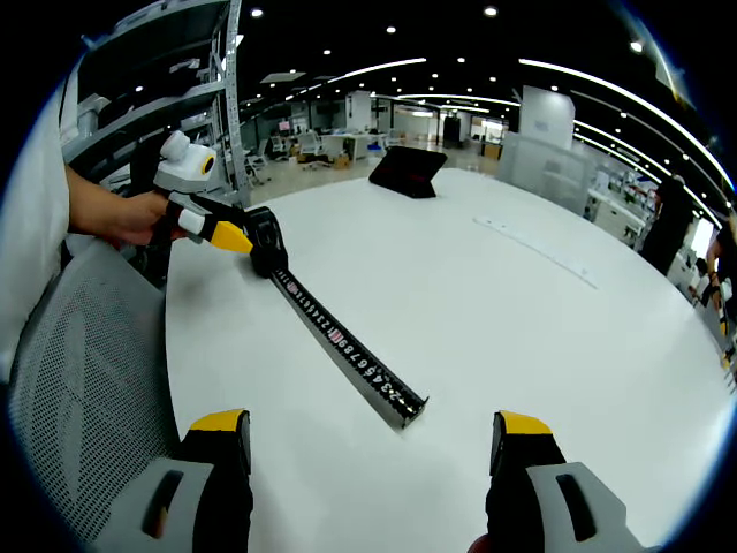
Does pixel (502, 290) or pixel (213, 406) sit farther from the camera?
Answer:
Pixel (502, 290)
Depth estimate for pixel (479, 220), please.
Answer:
0.467 meters
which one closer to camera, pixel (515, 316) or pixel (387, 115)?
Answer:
Pixel (515, 316)
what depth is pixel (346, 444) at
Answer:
0.155 meters
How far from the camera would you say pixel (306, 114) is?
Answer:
4.701 meters
